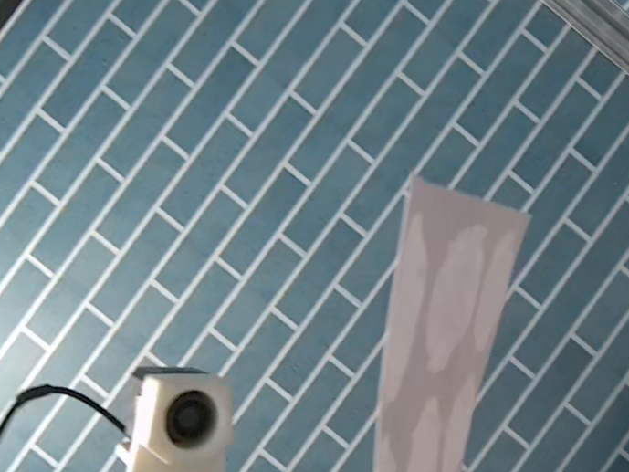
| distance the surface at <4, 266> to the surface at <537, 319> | 0.600 m |
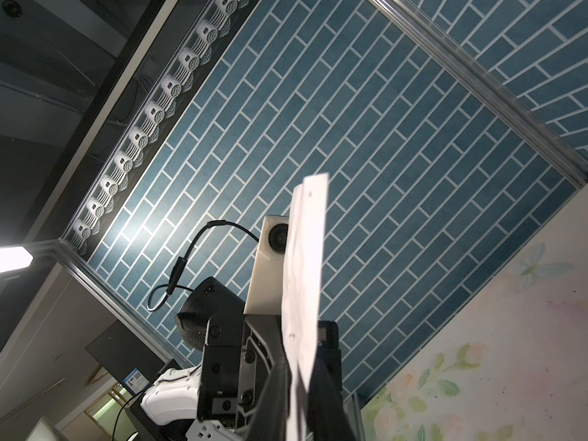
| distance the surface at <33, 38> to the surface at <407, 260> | 2.470 m |
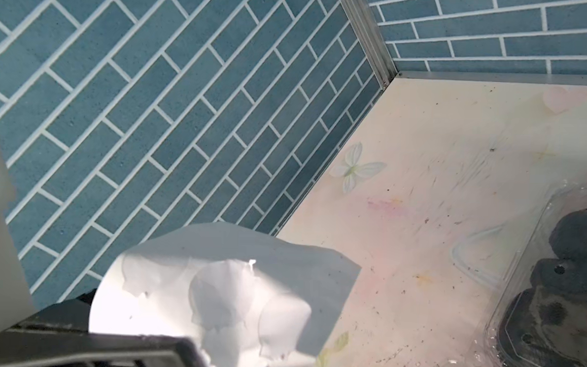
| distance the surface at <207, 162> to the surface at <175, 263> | 0.520 m |
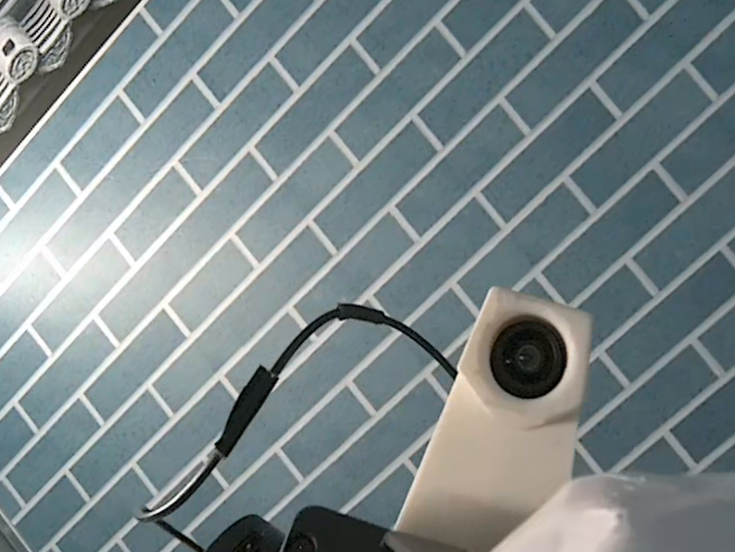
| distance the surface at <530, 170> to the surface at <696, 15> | 0.171 m |
